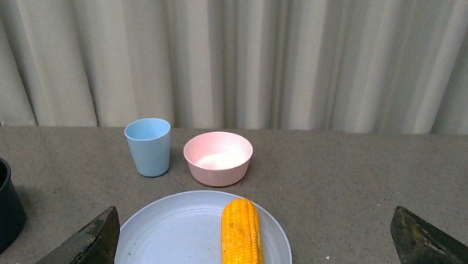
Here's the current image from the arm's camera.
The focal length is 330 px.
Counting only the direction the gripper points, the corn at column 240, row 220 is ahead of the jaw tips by 0.235 metres.
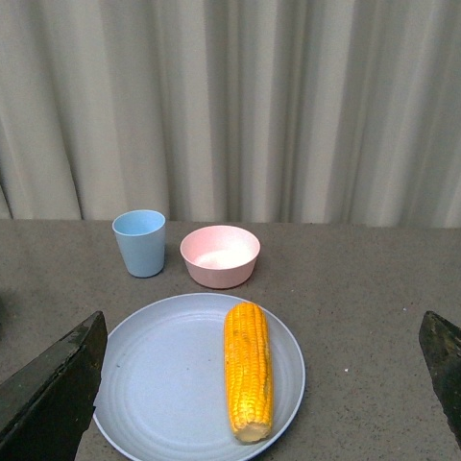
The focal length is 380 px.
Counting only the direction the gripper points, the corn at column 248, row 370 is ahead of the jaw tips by 0.178 metres.
